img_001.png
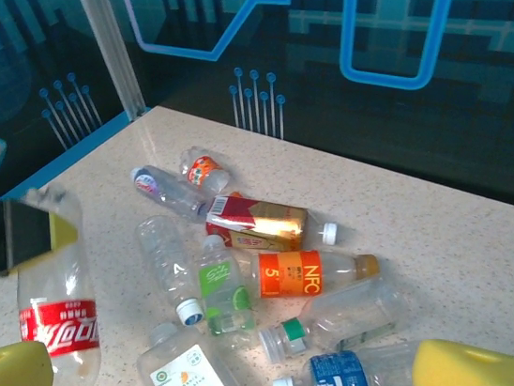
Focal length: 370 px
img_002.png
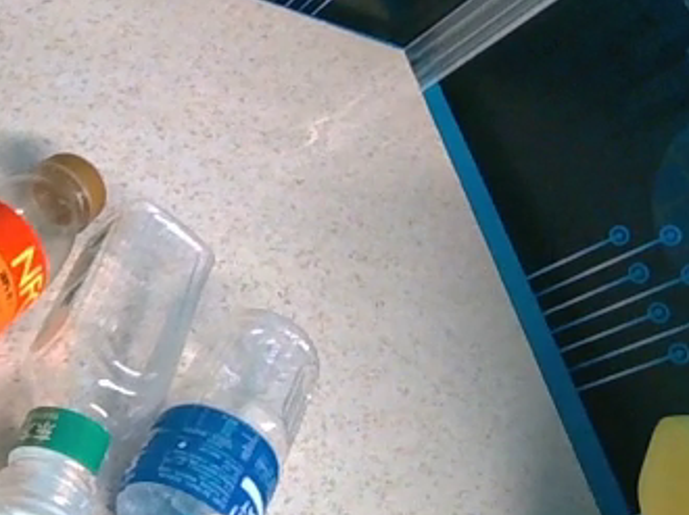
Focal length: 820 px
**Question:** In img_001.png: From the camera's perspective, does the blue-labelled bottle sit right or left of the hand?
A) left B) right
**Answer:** B) right

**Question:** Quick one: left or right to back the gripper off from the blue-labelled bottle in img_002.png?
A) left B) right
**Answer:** B) right

